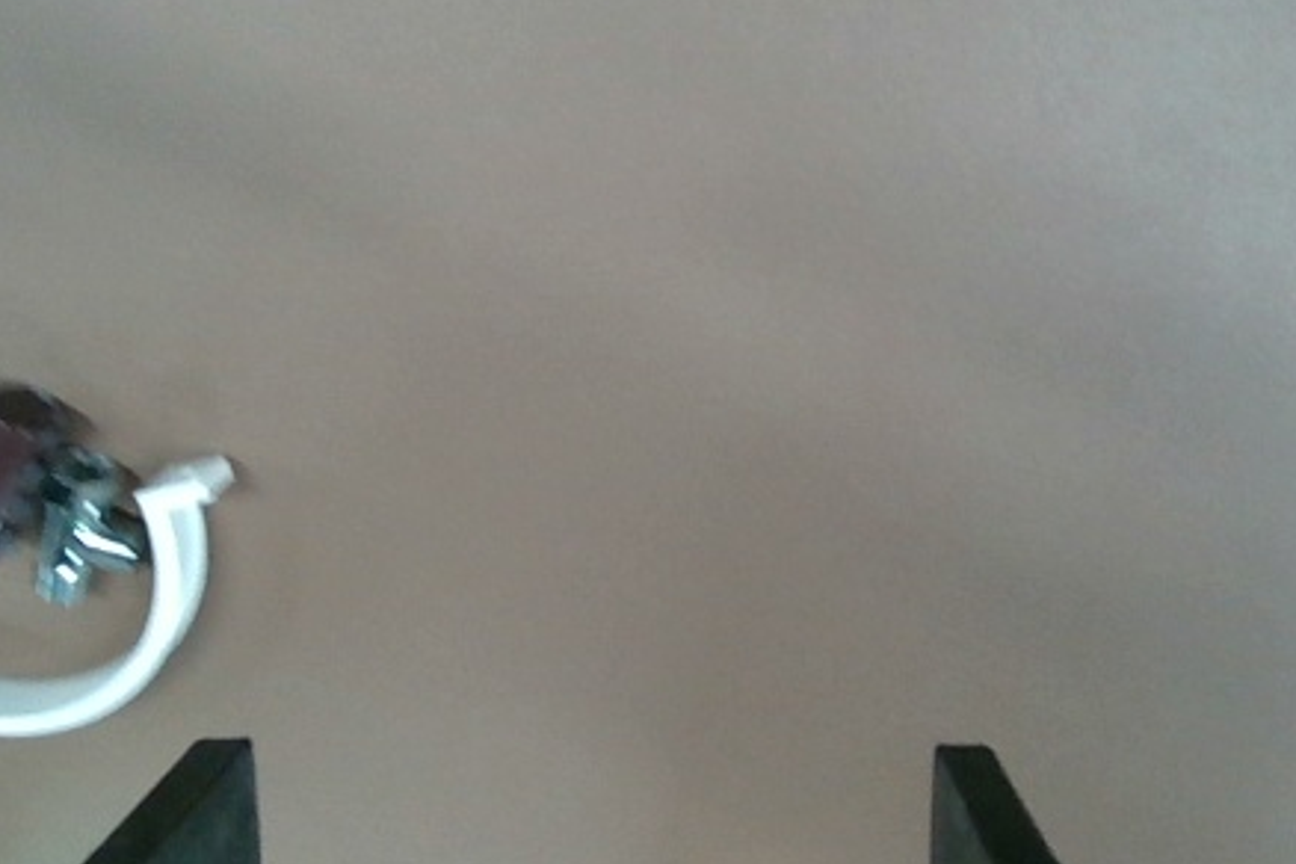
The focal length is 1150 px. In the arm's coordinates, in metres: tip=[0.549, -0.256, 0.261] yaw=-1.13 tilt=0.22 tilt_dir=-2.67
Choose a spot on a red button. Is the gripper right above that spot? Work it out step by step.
Red button: pixel (1, 468)
Where the gripper would land: (631, 324)
Error right in the picture ≈ -0.228 m
Error up in the picture ≈ -0.044 m
Picture right, in the arm's axes = (cos(yaw), sin(yaw)) = (cos(-1.13), sin(-1.13)) = (0.427, -0.904)
Picture up, in the arm's axes = (-sin(yaw), cos(yaw)) = (0.904, 0.427)
Move = error right · picture right + error up · picture up = -0.228 · (0.427, -0.904) + (-0.044) · (0.904, 0.427) = (-0.137, 0.187) m
New position = tip + move = (0.549, -0.256) + (-0.137, 0.187) = (0.412, -0.069) m
Length of the move = √((-0.137)² + 0.187²) = 0.232 m
Lined up (within 0.02 m)? 0.232 ≥ 0.02, so no
